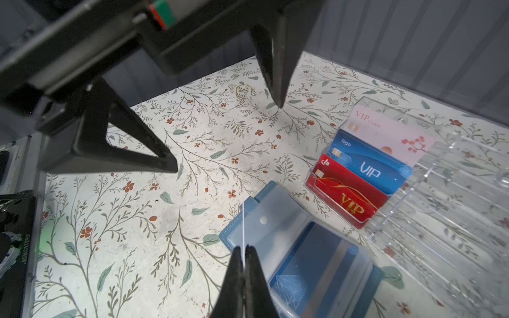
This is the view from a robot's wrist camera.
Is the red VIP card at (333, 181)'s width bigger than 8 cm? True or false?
false
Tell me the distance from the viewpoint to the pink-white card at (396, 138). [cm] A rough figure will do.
21
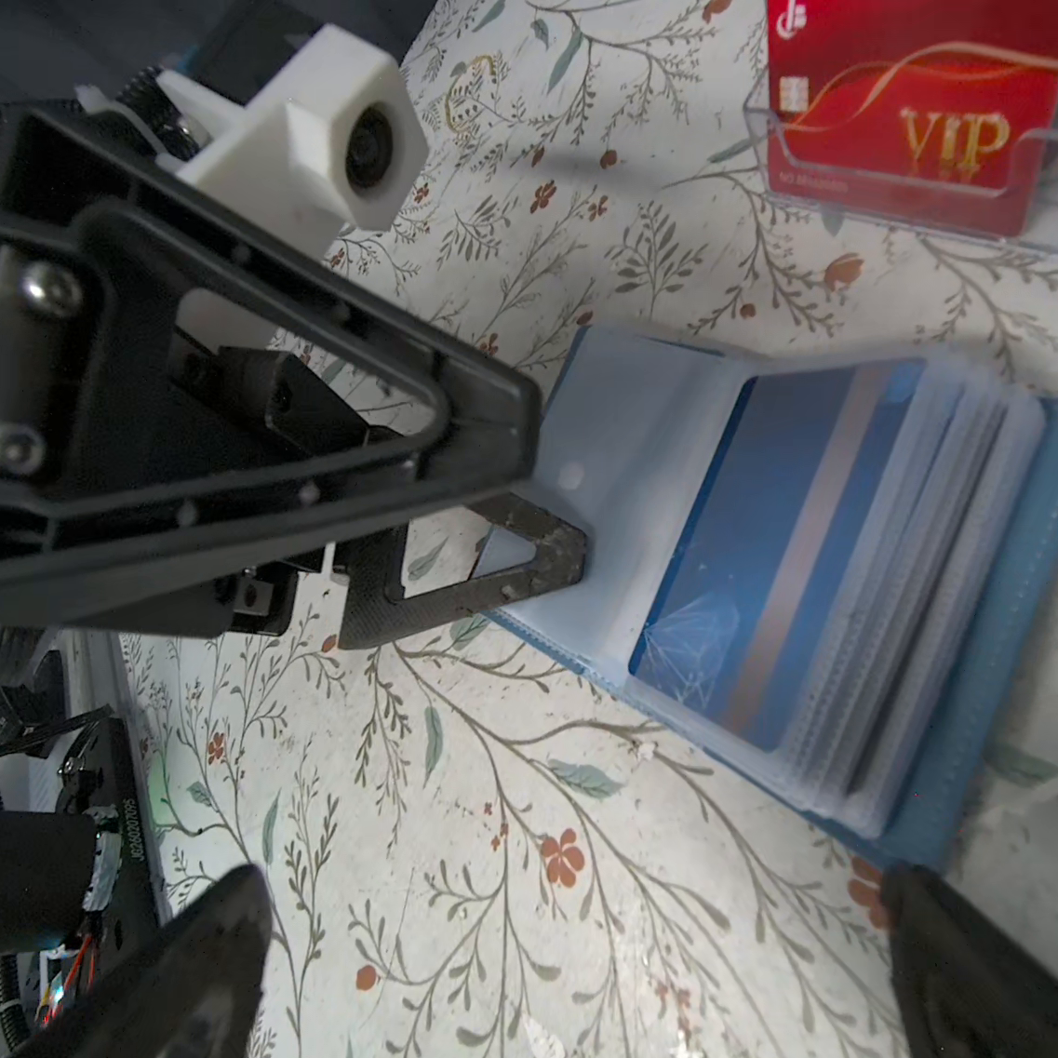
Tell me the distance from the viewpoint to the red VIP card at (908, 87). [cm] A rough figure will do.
16
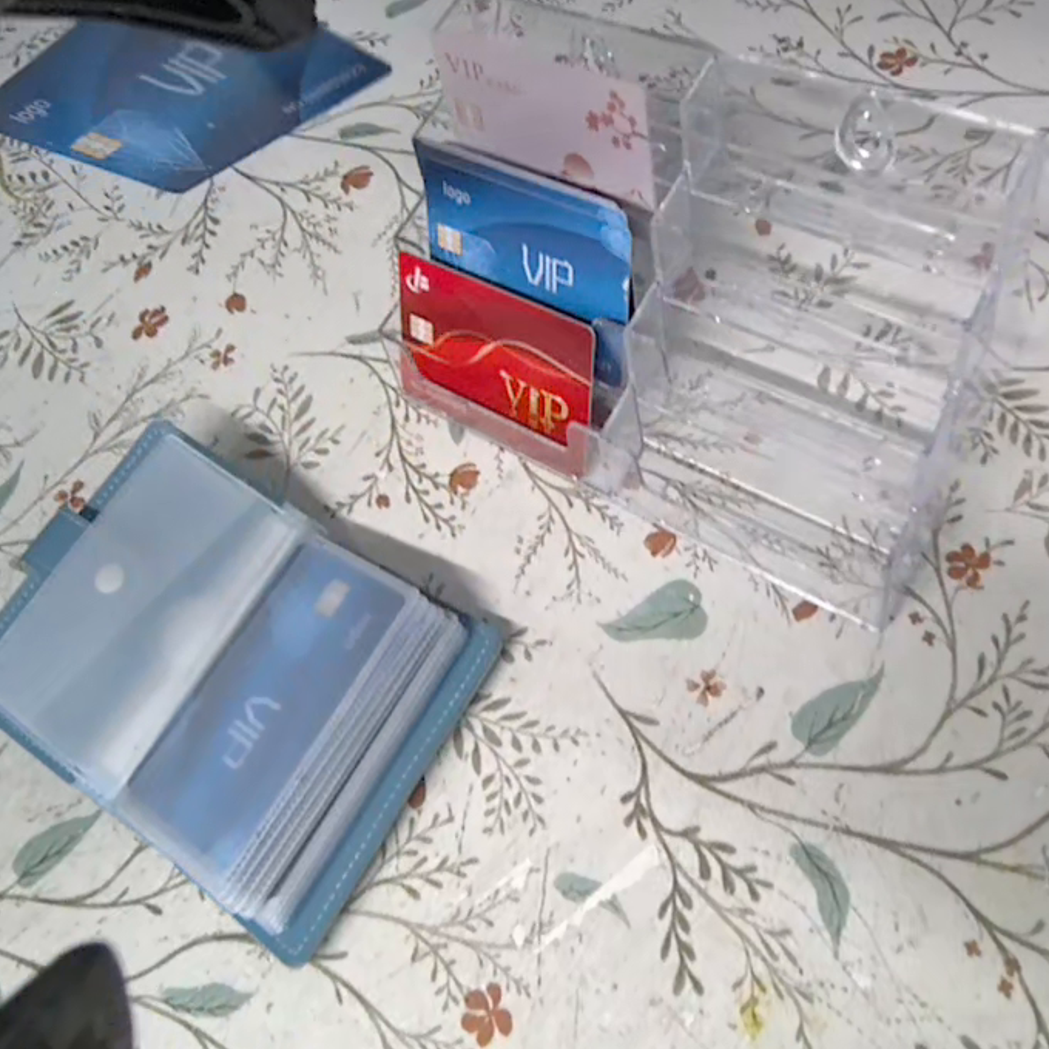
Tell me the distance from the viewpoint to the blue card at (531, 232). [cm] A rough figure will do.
34
